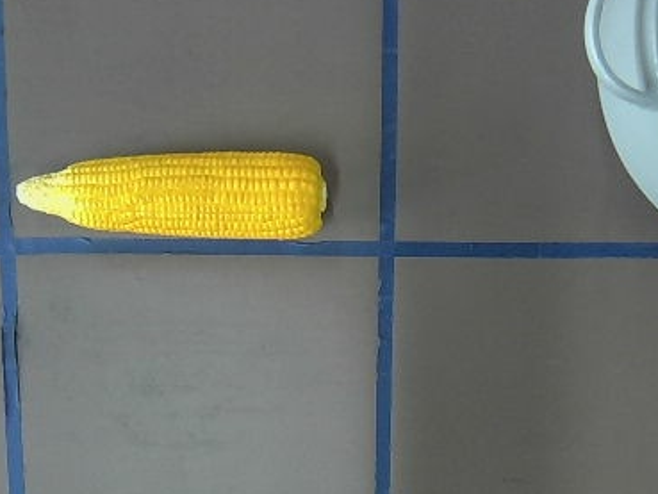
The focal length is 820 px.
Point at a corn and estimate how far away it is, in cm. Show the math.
Position in the image: (214, 193)
Edges: (16, 195), (325, 195)
Apparent span = 325 − 16 = 309 px
True span ≈ 18.5 cm
Distance = focal length × true span ÷ apparent span = 820 × 18.5 ÷ 309 = 49.1 cm
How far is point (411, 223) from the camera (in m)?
0.524
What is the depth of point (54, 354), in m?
0.531
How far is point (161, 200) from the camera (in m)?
0.476
